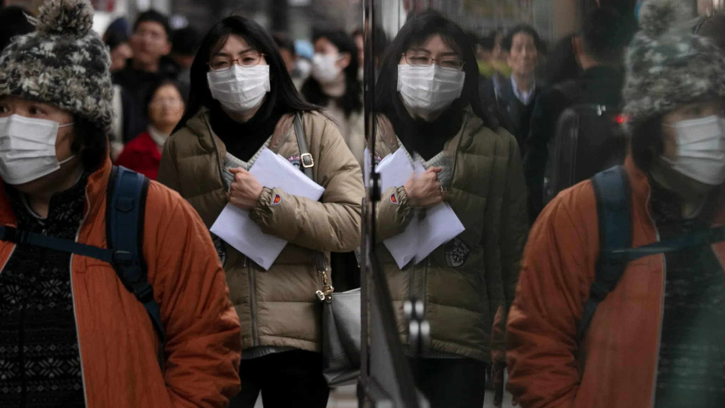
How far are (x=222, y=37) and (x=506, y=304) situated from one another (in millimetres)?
2426

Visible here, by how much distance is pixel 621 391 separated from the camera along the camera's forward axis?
53.7 inches

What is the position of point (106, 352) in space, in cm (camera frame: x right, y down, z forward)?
(-53, 31, 258)

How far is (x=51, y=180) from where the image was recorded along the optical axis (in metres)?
2.76

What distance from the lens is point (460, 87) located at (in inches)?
73.1

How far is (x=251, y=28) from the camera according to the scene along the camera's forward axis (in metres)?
3.92

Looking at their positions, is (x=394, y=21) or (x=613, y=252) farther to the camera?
(x=394, y=21)

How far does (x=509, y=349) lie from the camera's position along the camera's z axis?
5.35 feet

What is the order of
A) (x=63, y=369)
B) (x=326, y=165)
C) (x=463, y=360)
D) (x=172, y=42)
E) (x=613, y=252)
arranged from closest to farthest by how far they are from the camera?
(x=613, y=252) → (x=463, y=360) → (x=63, y=369) → (x=326, y=165) → (x=172, y=42)

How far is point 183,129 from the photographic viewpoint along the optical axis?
3.87 m

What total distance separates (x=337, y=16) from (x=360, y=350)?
44.1 m

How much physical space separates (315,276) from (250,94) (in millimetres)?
587

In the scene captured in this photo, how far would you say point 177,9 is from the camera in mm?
52203

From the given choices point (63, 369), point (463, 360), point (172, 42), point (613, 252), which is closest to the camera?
point (613, 252)

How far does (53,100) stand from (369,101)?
727mm

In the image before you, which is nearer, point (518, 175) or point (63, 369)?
point (518, 175)

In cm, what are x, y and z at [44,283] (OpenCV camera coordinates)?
(-67, 17, 262)

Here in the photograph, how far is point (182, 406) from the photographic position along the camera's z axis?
2.65m

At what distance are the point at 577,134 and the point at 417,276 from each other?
0.62 metres

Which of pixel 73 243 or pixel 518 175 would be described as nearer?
pixel 518 175

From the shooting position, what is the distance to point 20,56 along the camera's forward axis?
2750 mm

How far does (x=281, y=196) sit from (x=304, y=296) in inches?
12.3

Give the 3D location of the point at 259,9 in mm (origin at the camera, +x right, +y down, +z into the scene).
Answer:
(-4859, -9192, 59277)
